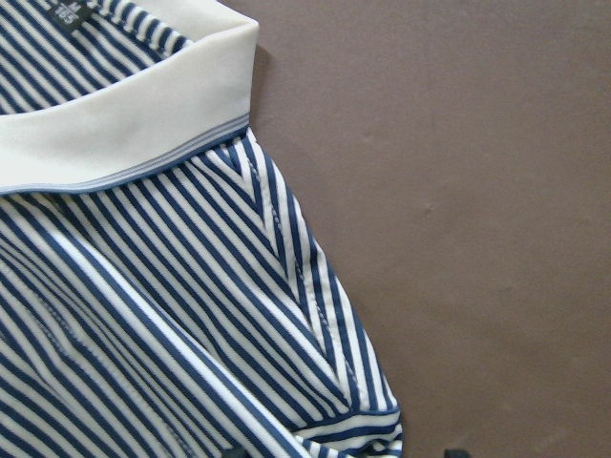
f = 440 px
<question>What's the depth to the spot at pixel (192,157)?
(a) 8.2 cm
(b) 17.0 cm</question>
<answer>(b) 17.0 cm</answer>
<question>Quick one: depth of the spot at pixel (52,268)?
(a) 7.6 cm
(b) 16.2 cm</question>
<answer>(b) 16.2 cm</answer>
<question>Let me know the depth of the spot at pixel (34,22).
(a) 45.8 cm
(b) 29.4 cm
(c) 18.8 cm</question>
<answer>(c) 18.8 cm</answer>
